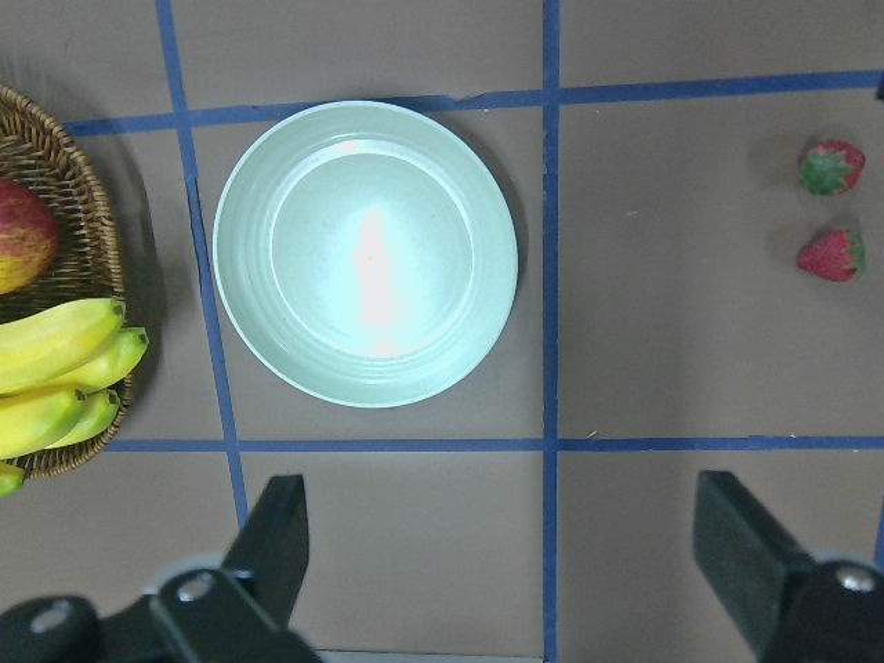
Question: Turning the photo upside down by flipping it top to bottom, on which side would the basket at 42,158 appear, left or right?
Answer: left

Question: If I add a logo on one half, which half makes it overlap the part of the basket at 42,158, right or left?
Answer: left

Question: Moving the strawberry at 830,166 away from the photo's centre by pushing: which side is the pusher on, left or right?
Answer: left

